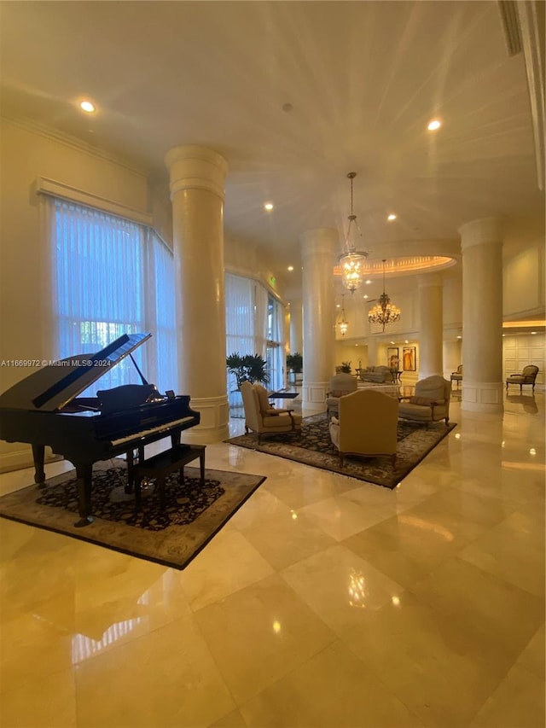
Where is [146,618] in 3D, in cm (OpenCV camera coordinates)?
(-69, 139, 164)

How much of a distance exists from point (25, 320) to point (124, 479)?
248 cm

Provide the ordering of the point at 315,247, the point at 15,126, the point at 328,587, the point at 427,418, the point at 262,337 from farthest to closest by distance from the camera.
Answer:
1. the point at 262,337
2. the point at 315,247
3. the point at 427,418
4. the point at 15,126
5. the point at 328,587

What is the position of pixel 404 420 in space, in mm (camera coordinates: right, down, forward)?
(2703, 1155, 6145)

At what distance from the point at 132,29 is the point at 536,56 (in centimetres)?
333

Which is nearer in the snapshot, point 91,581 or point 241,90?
point 91,581

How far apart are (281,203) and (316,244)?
5.39 feet

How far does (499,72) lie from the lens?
10.7 ft

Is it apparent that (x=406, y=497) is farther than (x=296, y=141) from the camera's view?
No

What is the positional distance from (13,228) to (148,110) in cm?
229

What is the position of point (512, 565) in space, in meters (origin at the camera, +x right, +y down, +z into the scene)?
(1.61, 1.36, 2.02)

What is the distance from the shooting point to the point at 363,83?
3383 mm

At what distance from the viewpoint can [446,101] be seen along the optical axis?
12.0 feet

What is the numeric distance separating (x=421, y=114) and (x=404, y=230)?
410 cm

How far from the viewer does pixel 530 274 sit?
28.6ft

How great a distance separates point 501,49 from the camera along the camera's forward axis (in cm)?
300

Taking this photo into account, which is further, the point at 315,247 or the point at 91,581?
the point at 315,247

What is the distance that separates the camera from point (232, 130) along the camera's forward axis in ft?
13.4

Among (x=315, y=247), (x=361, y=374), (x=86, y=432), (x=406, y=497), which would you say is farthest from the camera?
(x=361, y=374)

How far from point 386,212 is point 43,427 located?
722 cm

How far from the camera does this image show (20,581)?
1.94m

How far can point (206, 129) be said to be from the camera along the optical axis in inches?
161

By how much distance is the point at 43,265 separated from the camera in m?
4.08
